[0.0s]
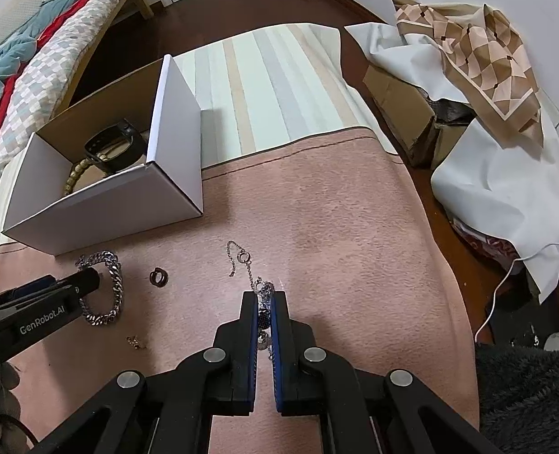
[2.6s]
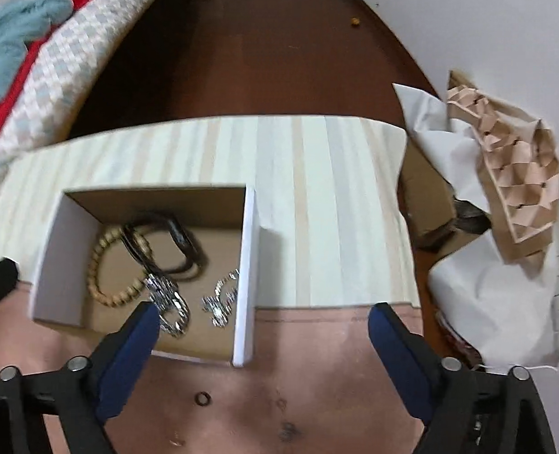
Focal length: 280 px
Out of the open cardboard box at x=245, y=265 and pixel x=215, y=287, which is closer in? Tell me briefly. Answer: The open cardboard box at x=245, y=265, it seems.
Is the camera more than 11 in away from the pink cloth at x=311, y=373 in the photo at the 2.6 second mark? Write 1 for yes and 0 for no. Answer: 0
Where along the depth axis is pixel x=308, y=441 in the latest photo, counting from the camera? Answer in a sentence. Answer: Pixel x=308, y=441 in the latest photo sits about 7.1 in away.
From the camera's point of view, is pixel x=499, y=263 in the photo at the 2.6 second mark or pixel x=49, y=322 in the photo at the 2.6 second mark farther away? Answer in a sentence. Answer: Pixel x=499, y=263 in the photo at the 2.6 second mark is the farther one.
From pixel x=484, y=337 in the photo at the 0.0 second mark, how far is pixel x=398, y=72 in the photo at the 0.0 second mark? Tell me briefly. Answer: roughly 24.9 in
